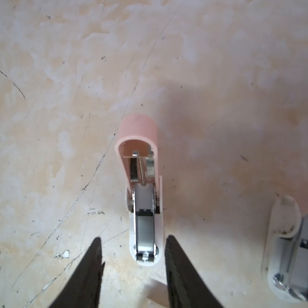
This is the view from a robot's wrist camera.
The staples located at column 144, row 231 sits 129 millimeters from the camera.
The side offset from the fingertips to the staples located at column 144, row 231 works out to 11 millimeters right.
